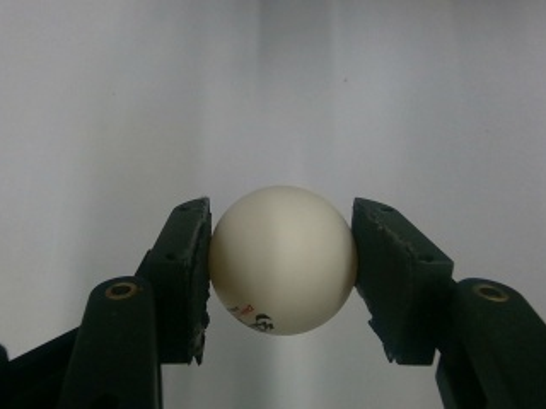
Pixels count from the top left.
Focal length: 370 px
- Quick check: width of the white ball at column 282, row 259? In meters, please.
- Roughly 0.033m
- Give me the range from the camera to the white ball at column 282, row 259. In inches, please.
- Roughly 3.1in
